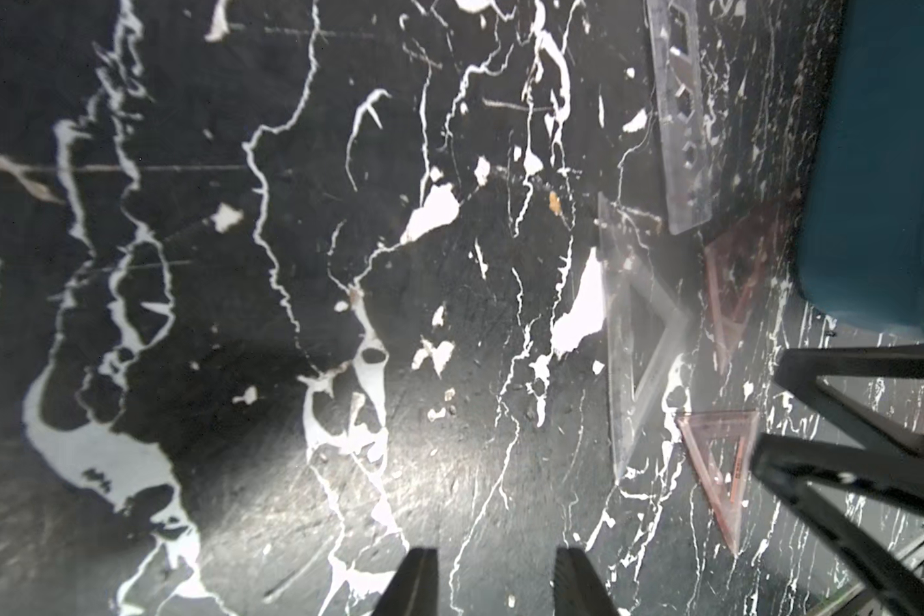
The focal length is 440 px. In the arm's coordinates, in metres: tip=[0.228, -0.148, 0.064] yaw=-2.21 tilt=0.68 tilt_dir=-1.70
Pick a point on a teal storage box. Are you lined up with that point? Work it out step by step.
Teal storage box: at (916, 132)
Where the gripper would land, going straight down: (401, 470)
Offset right in the image ≈ 0.251 m
Offset up in the image ≈ 0.118 m
Image right, in the arm's axes = (cos(yaw), sin(yaw)) = (cos(-2.21), sin(-2.21)) = (-0.597, -0.803)
Image up, in the arm's axes = (-sin(yaw), cos(yaw)) = (0.803, -0.597)
Move = offset right × image right + offset up × image up = 0.251 × (-0.597, -0.803) + 0.118 × (0.803, -0.597) = (-0.055, -0.272) m
New position = tip + move = (0.228, -0.148) + (-0.055, -0.272) = (0.173, -0.420) m
Distance to move = √((-0.055)² + (-0.272)²) = 0.278 m
Lined up (within 0.02 m)? 0.278 ≥ 0.02, so no
